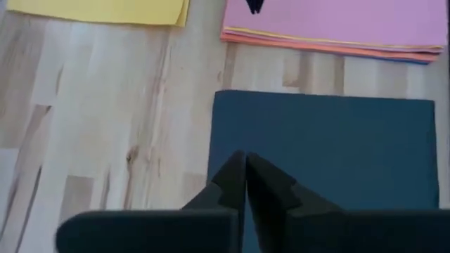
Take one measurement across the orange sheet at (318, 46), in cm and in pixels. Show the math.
Actual size ≈ 30.5 cm
Edges: (220, 37), (436, 58)
Size in pixels = √((436 - 220)² + (58 - 37)²) = 217 px
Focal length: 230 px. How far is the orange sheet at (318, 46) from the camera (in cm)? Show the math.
Depth = focal length × actual size / size in pixels = 230 × 30.5 / 217 = 32.3 cm
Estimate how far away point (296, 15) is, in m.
0.34
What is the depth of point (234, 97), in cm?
33.5
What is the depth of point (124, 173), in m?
0.34
